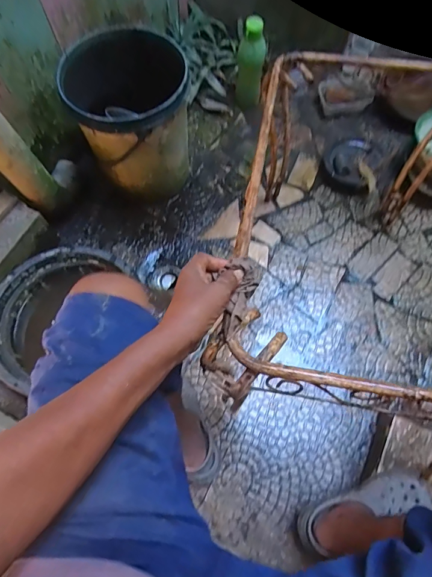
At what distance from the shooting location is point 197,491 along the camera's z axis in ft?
2.688

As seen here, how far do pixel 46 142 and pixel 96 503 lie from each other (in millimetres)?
975

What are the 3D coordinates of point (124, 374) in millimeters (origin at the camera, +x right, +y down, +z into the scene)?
(-90, 85, 359)

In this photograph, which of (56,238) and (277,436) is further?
(56,238)

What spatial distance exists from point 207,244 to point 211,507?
0.679 metres

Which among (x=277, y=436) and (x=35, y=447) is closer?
(x=35, y=447)

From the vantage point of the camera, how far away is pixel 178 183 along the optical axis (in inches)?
43.77

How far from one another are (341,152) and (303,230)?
269mm

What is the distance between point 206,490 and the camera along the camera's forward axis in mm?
820

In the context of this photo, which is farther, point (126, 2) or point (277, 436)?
point (126, 2)

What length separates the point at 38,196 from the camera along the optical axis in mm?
936

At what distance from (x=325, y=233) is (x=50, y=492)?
967mm

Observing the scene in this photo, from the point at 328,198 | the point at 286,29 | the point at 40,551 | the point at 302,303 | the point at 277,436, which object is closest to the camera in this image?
the point at 40,551

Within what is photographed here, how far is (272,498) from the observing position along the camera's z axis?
815mm

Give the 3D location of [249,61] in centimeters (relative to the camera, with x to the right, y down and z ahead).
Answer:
(10.1, -68.5, 109.4)

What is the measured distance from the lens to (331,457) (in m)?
0.849

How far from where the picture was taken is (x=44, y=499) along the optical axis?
0.301m

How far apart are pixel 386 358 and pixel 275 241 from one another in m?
0.438

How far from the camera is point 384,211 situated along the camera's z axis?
1077mm

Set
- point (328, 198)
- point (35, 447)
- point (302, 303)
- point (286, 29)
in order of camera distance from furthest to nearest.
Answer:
point (286, 29), point (328, 198), point (302, 303), point (35, 447)

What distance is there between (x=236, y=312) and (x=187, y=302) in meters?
0.073

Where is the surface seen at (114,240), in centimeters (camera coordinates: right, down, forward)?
(-30.1, -14.4, 107.7)

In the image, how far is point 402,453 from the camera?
79.2cm
